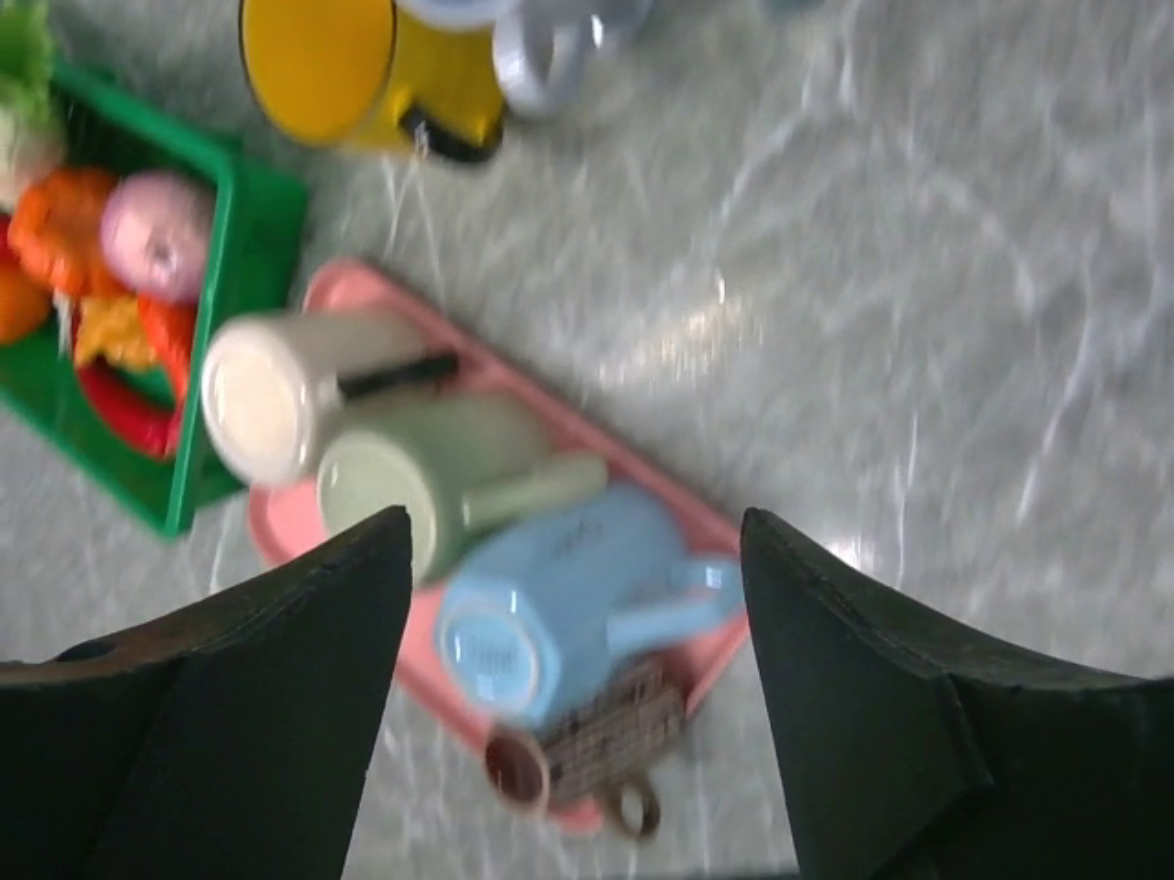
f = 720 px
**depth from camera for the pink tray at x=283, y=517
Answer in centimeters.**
The depth is 48.3 cm.

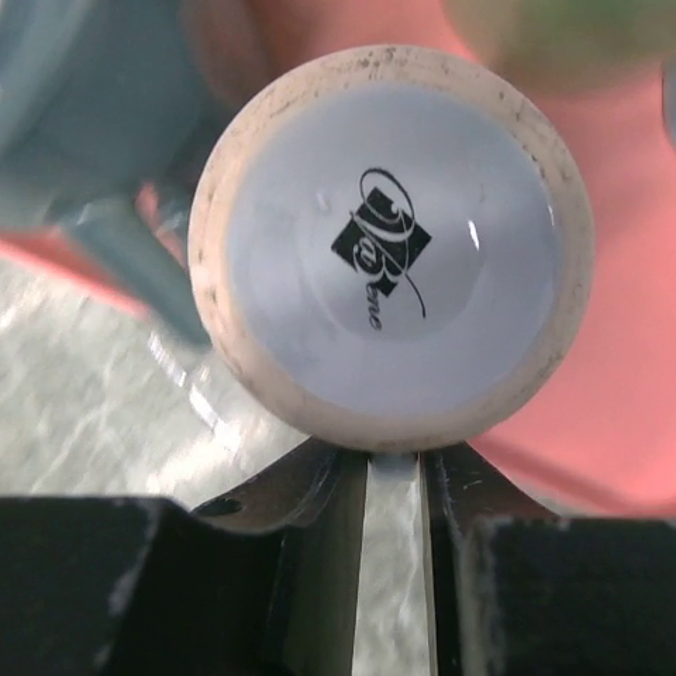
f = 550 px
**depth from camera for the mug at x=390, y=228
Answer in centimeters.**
The depth is 9.3 cm.

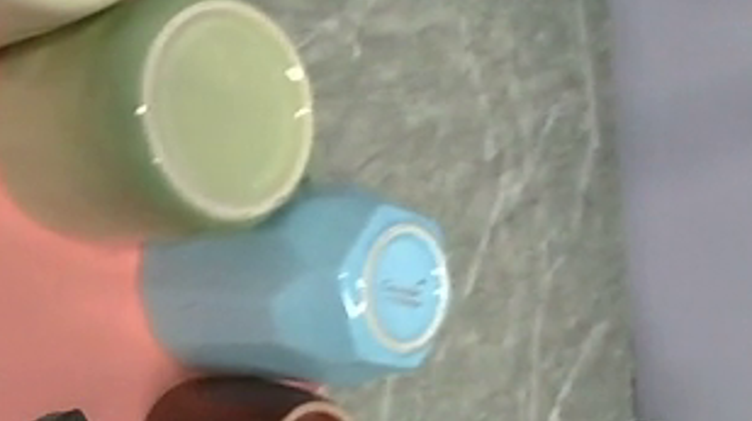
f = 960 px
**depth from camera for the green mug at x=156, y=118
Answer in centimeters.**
The depth is 29.1 cm.

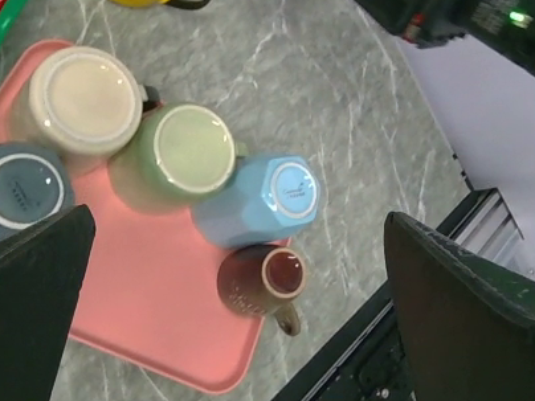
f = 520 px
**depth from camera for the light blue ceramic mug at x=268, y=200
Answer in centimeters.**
The depth is 41.6 cm.

